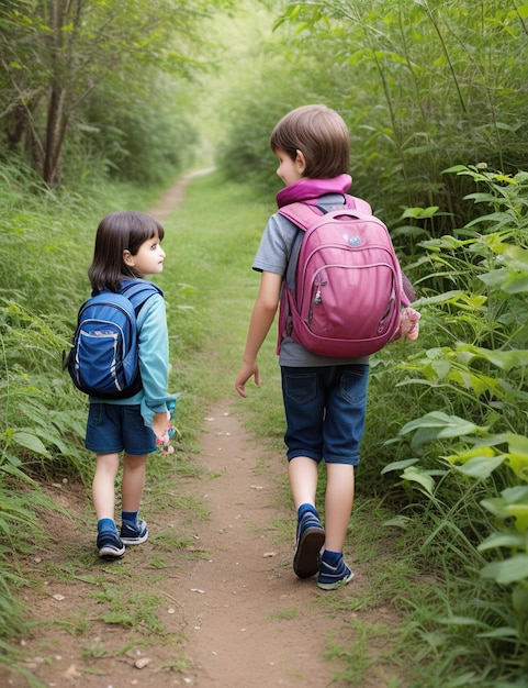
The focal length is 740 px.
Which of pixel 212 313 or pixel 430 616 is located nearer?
pixel 430 616

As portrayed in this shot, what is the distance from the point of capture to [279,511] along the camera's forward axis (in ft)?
12.0

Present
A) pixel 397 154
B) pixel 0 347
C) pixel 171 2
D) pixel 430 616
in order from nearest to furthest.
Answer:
pixel 430 616 → pixel 0 347 → pixel 397 154 → pixel 171 2

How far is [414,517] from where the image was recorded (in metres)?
3.00

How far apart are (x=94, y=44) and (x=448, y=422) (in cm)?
773

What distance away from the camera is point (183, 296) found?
719 cm

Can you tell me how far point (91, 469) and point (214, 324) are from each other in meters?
3.48

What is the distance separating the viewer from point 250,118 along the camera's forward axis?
66.9 feet

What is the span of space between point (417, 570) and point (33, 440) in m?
1.53

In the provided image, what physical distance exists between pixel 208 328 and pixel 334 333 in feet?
14.2

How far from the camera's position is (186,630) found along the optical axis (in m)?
2.56

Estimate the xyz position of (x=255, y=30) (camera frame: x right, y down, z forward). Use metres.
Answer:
(-0.28, -10.16, 23.92)

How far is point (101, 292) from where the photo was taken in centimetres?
303

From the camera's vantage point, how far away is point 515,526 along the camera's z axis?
1.99 m

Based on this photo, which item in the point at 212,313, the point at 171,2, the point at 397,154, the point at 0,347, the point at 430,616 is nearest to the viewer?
the point at 430,616

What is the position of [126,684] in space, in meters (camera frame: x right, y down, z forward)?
(-0.41, 1.01, 2.19)

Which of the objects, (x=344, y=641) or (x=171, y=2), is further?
(x=171, y=2)

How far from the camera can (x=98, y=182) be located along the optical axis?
13039mm

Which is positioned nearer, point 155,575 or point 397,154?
point 155,575

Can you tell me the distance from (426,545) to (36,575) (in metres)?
1.44

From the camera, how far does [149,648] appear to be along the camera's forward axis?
2.38m

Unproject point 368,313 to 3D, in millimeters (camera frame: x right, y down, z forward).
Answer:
(364, -105, 2572)

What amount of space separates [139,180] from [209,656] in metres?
18.3
